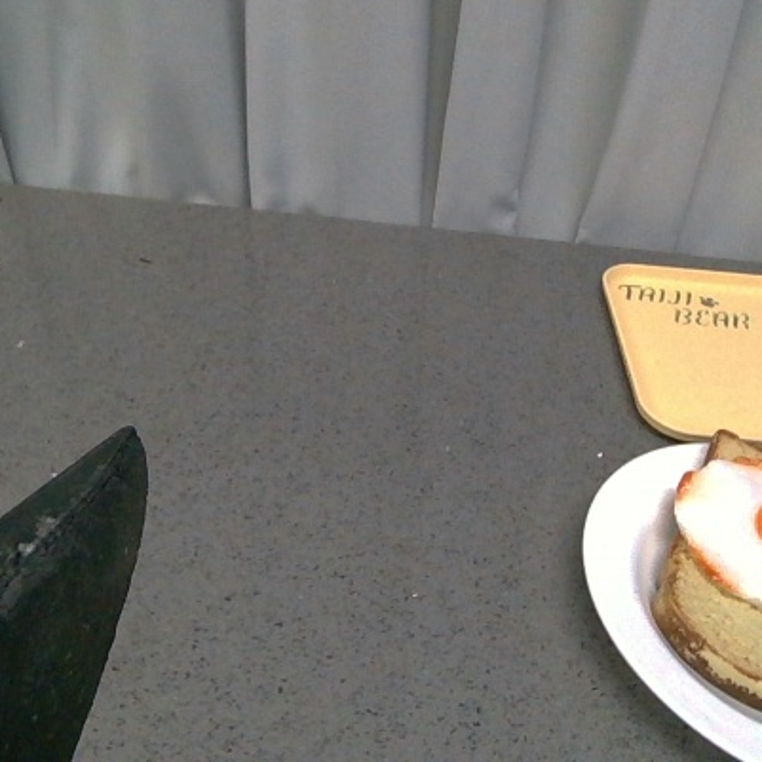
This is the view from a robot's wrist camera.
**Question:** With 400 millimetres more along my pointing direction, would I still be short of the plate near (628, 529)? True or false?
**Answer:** False.

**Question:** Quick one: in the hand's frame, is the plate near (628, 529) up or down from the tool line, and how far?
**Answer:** Down 242 millimetres.

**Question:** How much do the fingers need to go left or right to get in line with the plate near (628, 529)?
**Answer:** Right 122 millimetres.

